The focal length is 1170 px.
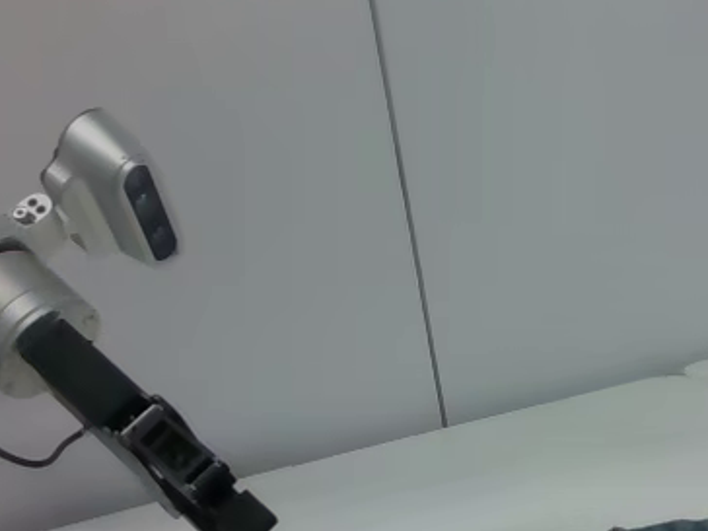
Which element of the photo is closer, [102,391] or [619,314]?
[102,391]

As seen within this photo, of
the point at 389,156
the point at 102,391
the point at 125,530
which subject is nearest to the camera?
the point at 102,391

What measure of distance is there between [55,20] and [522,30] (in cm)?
34.3

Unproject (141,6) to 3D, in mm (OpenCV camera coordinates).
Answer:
(-147, -179, 840)

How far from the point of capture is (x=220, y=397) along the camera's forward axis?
2.869ft

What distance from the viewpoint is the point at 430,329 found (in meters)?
0.913

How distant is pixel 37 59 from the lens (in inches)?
32.51

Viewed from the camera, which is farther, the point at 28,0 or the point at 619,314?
the point at 619,314

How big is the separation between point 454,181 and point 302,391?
199 mm

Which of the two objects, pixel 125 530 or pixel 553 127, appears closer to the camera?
pixel 125 530

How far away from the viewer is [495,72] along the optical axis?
91.0cm

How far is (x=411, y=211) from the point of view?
902 millimetres

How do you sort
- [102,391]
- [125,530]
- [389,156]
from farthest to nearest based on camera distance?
1. [389,156]
2. [125,530]
3. [102,391]

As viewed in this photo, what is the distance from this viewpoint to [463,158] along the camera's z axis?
90.9 cm

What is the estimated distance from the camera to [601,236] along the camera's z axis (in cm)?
94.3

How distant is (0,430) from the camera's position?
2.706 feet

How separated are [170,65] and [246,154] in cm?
8.1

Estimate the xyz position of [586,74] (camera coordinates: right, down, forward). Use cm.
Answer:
(18.4, -15.1, 93.0)

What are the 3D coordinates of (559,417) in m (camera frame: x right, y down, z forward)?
(0.153, 0.113, 0.867)

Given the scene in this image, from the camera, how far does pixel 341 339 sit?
35.22 inches

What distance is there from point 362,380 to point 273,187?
6.36 inches

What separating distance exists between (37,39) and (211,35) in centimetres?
11.6

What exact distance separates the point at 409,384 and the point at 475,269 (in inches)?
4.09
